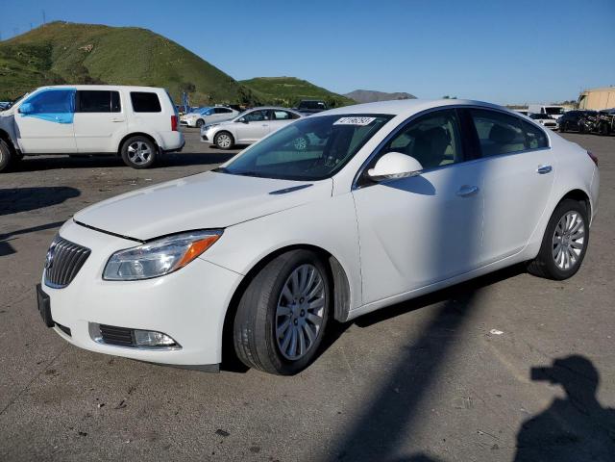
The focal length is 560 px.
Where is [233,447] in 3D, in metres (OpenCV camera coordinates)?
(-0.34, 1.00, 2.57)

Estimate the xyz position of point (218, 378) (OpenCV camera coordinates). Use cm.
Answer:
(-51, 85, 319)

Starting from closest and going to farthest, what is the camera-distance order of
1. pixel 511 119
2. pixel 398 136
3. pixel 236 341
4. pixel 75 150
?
pixel 236 341, pixel 398 136, pixel 511 119, pixel 75 150

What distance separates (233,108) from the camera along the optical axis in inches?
1496

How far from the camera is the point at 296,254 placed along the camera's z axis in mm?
3070

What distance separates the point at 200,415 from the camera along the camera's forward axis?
2.83 m

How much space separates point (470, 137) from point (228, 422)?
8.70 ft

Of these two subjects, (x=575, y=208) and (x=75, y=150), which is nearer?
(x=575, y=208)

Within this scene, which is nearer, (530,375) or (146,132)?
(530,375)

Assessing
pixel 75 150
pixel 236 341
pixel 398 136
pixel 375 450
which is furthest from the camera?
pixel 75 150

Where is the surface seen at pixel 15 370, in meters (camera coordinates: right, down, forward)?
(-1.72, 0.82, 3.29)

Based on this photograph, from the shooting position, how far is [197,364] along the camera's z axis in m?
2.88

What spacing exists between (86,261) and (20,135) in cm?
1047

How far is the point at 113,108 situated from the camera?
40.6 ft

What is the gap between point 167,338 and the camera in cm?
286

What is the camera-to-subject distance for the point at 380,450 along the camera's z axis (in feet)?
8.28

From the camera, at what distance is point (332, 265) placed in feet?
10.9

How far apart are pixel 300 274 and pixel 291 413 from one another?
744 mm

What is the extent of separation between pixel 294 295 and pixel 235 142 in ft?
54.4

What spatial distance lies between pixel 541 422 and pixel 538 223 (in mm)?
2095

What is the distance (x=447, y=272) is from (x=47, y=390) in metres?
2.59

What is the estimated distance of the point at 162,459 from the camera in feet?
8.14

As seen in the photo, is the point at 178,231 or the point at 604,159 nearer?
the point at 178,231
